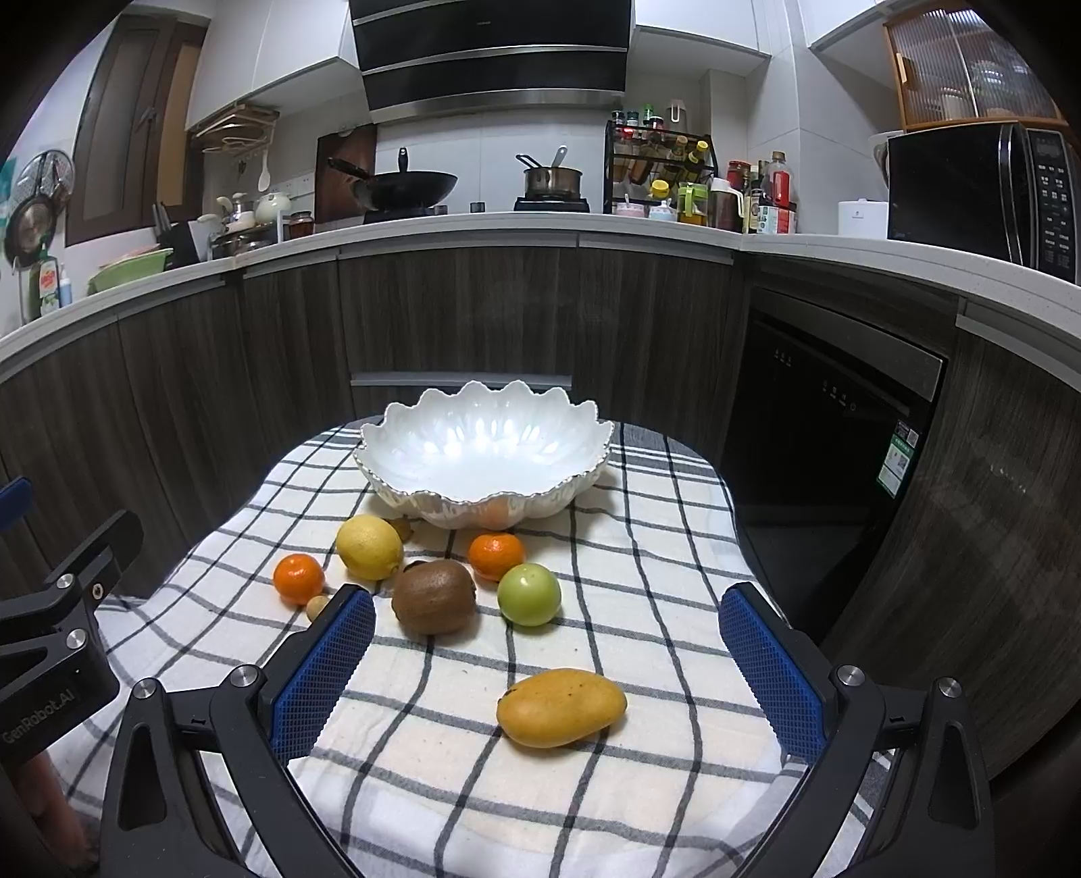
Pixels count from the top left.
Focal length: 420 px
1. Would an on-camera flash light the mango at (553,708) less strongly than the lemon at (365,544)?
no
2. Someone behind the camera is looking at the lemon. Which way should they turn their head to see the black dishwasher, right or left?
right
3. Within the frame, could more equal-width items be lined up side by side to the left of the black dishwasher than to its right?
yes
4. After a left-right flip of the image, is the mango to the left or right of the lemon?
left
